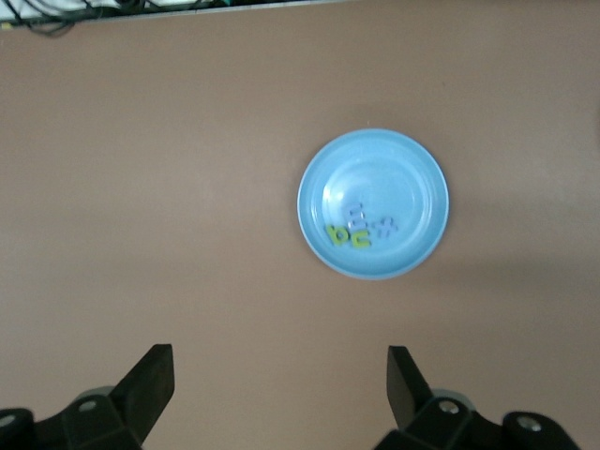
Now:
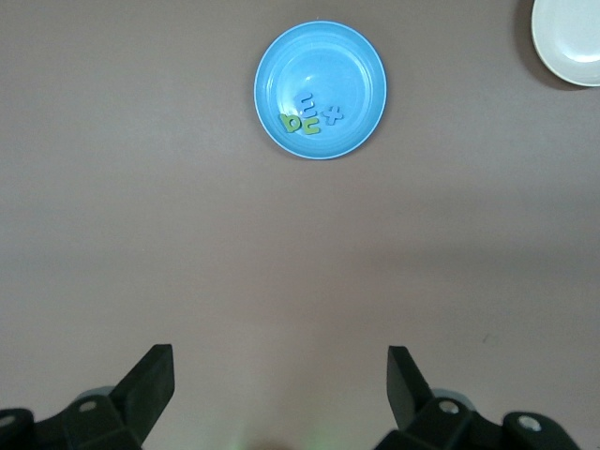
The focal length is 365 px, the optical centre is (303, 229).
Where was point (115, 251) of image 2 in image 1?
hidden
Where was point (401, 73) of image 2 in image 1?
[466, 183]
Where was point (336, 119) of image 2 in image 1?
[389, 232]
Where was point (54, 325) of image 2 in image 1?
hidden
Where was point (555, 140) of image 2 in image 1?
out of view
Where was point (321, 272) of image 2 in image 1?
[366, 400]
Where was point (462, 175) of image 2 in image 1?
[541, 301]
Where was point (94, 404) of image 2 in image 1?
on the gripper
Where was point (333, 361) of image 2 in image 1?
out of view
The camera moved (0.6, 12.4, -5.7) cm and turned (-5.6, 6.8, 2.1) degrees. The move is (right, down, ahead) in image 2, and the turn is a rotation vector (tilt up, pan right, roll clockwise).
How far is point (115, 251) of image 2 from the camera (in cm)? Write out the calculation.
Match in image 1: hidden, so can't triangulate
Estimated depth ≈ 63.5 cm
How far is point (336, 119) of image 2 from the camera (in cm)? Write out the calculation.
Match in image 1: (389, 232)
Lens distortion: small
Without the rotation = (389, 232) rotated by (5.6, -6.8, -2.1) degrees = (344, 194)
Shift in y = 194 − 119 = 75 px
Pixels from centre = 194 − 229 = -35 px
Depth = (focal length × move down − pixels from centre × move ahead) / shift = (365 × 12.4 − (-35) × (-5.7)) / 75 = (4526 − 199.5) / 75 = 4326.5 / 75 = 57.7 cm
